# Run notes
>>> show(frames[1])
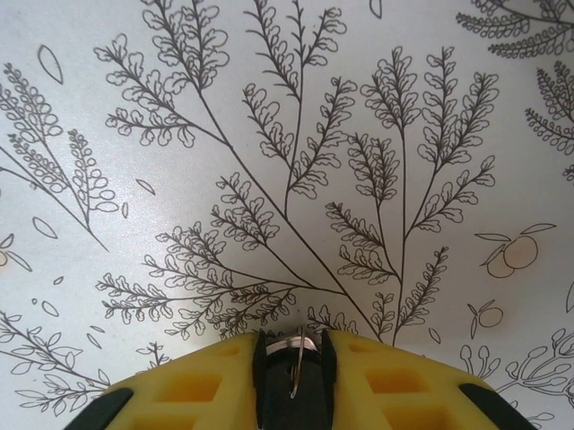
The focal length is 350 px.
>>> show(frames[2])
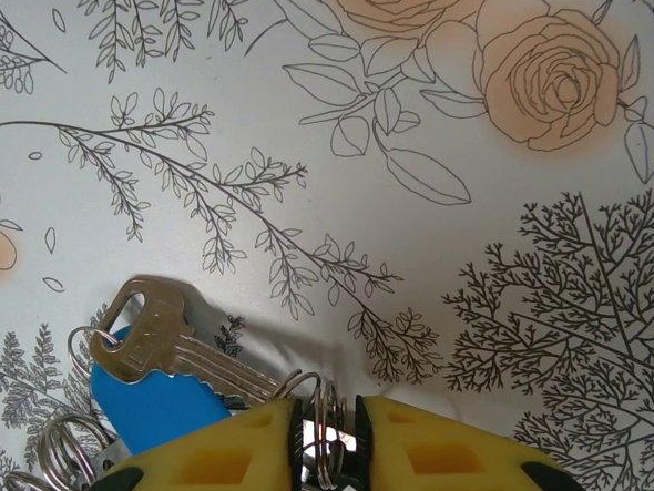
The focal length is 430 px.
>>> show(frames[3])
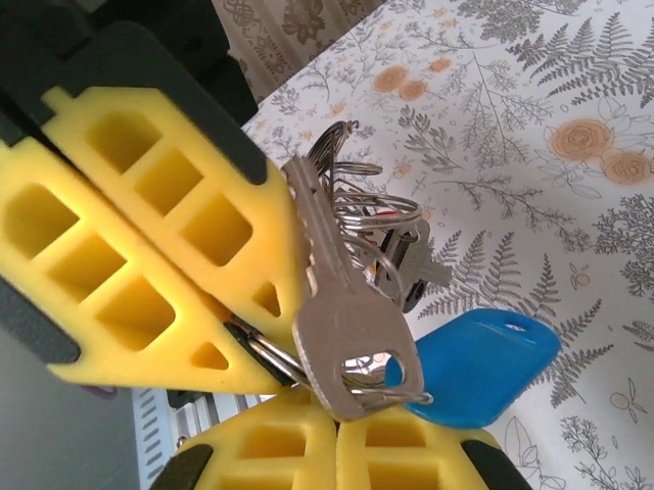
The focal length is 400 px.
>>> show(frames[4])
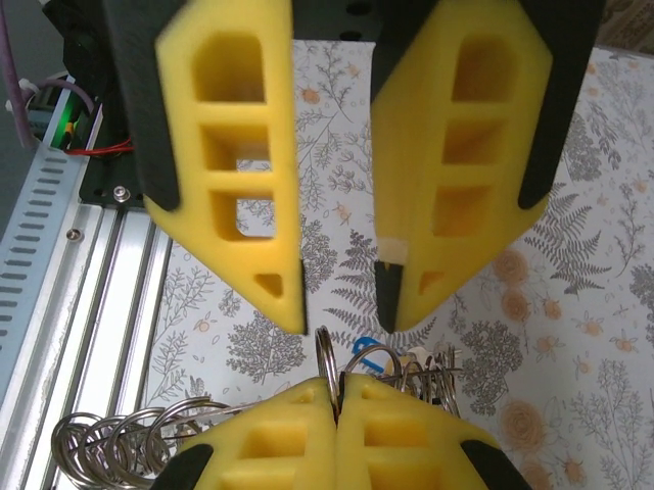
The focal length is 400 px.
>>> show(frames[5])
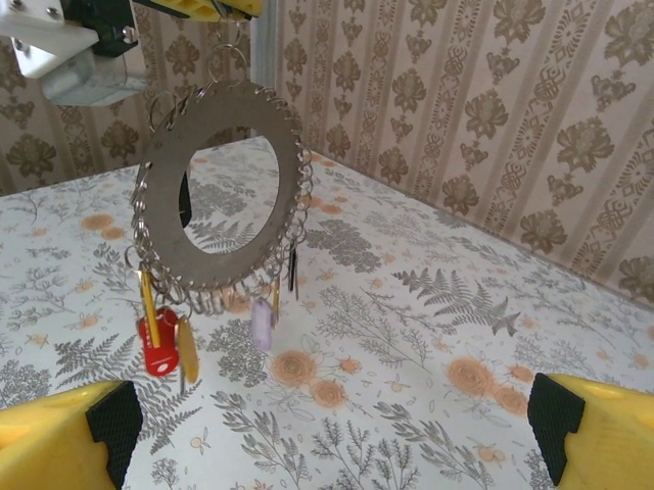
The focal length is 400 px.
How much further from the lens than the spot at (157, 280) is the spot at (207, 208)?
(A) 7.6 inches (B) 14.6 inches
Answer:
(B)
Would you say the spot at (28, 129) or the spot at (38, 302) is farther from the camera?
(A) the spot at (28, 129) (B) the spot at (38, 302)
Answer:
(A)
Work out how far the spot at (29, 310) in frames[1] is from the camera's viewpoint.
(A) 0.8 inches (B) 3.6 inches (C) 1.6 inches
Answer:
(B)
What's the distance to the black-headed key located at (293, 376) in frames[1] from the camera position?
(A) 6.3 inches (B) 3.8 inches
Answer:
(B)
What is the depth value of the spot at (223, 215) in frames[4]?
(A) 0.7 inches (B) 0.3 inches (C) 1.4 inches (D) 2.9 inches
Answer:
(D)
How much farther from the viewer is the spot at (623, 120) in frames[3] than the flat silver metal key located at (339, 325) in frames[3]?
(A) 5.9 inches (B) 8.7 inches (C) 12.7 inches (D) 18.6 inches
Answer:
(B)
